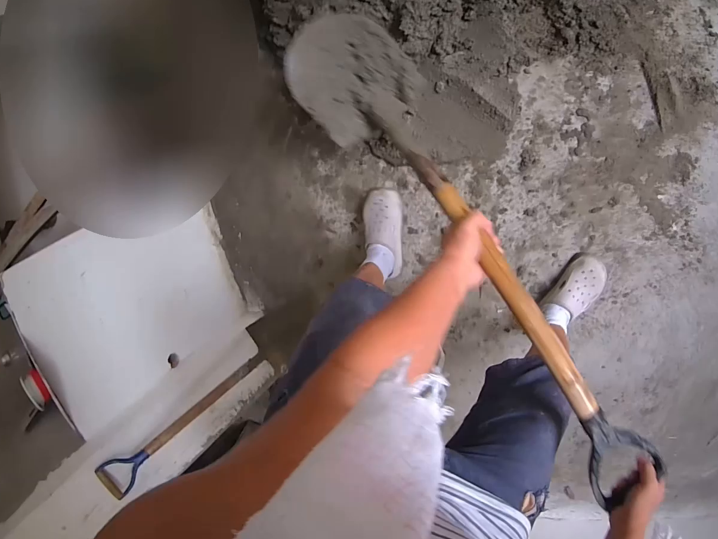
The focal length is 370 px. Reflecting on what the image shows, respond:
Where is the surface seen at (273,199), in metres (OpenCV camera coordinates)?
(-0.305, -0.246, 1.259)

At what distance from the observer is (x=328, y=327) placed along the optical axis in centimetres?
61.5

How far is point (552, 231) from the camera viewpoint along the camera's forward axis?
0.81 m

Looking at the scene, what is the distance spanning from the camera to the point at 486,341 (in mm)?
1054

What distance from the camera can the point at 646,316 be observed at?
758 mm

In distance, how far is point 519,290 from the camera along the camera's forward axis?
0.47 meters

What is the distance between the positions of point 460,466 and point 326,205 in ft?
2.86

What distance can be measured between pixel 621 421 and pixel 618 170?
84.9 centimetres

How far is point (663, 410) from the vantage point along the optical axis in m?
0.83

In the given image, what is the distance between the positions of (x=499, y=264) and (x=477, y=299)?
0.56 meters

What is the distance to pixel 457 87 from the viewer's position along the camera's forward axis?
77.7cm

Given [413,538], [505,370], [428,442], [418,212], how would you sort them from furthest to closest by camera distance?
[418,212] → [505,370] → [428,442] → [413,538]

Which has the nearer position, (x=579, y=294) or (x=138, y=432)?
(x=579, y=294)

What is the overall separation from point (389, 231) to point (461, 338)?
1.354 feet

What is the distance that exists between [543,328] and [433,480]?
0.38 meters

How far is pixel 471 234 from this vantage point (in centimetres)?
48.0

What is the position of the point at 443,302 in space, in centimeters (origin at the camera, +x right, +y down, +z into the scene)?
(9.8, 3.9, 41.7)

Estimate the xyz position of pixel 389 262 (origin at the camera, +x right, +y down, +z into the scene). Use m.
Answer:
(0.083, -0.019, 0.985)

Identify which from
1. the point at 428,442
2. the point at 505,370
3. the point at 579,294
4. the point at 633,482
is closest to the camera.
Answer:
the point at 428,442

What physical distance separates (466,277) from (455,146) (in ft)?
1.65

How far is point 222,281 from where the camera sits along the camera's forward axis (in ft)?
4.93

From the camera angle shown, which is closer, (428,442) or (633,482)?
(428,442)

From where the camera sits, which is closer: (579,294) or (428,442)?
(428,442)
